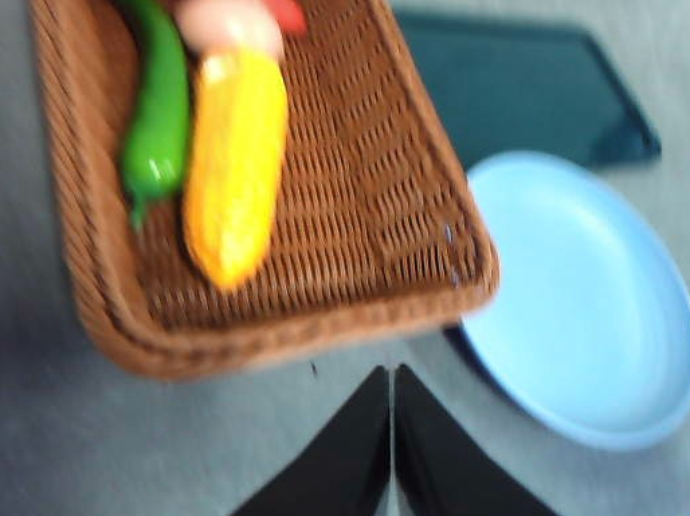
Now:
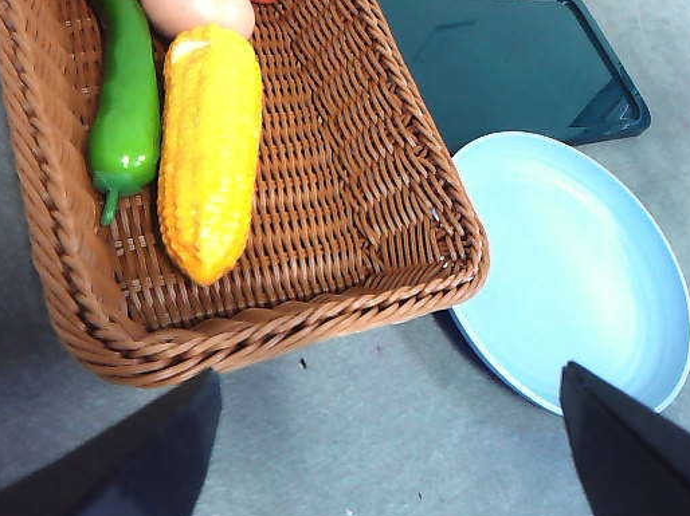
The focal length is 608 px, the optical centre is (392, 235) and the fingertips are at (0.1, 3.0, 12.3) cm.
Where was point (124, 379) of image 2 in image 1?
[143, 372]
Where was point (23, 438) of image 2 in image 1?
[43, 429]
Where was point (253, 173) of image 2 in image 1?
[274, 186]
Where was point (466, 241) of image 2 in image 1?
[477, 255]
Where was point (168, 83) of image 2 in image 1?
[198, 98]
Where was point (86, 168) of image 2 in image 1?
[117, 175]
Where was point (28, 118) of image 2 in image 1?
[67, 125]
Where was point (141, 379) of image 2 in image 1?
[160, 372]
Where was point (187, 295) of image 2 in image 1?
[206, 299]
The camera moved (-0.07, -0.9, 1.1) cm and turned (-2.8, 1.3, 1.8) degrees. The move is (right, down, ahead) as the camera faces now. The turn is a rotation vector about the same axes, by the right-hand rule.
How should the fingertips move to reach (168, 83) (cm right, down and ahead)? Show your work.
In image 1: (198, 98)
Lens distortion: small, but the shift is too small to rely on once the turn is undone
Estimated depth ≈ 29.3 cm
Right of the camera = (x - centre x) * depth / focal length = (168 - 392) * 29.3 / 608 = -10.8 cm
Down from the camera = (y - centre y) * depth / focal length = (83 - 235) * 29.3 / 608 = -7.3 cm
Offset = (right, down, depth) - fingertips = (-10.8, -7.3, 29.3) - (0.1, 3.0, 12.3) = (-10.9, -10.3, 17.0) cm
If I closed now, would that point be between the fingertips? no
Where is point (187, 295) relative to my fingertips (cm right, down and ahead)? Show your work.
In image 1: (206, 299)
Lens distortion: small
Corrected for the turn = (206, 299) rotated by (2.8, -1.3, -1.8) degrees = (193, 275)
Shift in y = 275 - 295 = -20 px
Pixels from centre = 275 - 235 = 40 px
Depth = (focal length * move down - pixels from centre * move ahead) / shift = (608 * (-0.9) - 40 * 1.1) / (-20) = (-547.2 - 44) / (-20) = -591.2 / (-20) = 29.6 cm
Right of the camera = (x - centre x) * depth / focal length = (187 - 392) * 29.6 / 608 = -10.0 cm
Down from the camera = (y - centre y) * depth / focal length = (295 - 235) * 29.6 / 608 = 2.9 cm
Offset = (right, down, depth) - fingertips = (-10.0, 2.9, 29.6) - (0.1, 3.0, 12.3) = (-10.1, -0.1, 17.3) cm
If I closed now, would that point be between the fingertips? no
